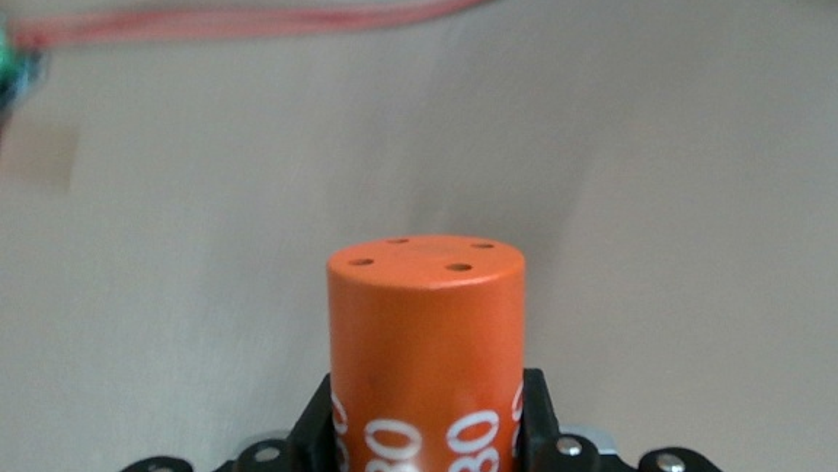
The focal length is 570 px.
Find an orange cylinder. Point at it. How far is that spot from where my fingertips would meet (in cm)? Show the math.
Where the fingertips would meet: at (434, 400), depth ≈ 16.4 cm
Orange cylinder: at (425, 308), depth ≈ 10.5 cm
Forward = object depth − fingertip depth = 10.5 − 16.4 = -5.9 cm
Right of the fingertips ≈ 0.2 cm
Down from the fingertips ≈ -4.0 cm
Straight-line distance = √(forward² + right² + down²) = √((-5.9)² + 0.2² + (-4.0)²) = 7.1 cm
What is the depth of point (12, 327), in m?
0.200
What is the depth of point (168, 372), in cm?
21.0
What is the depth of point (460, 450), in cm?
10.9
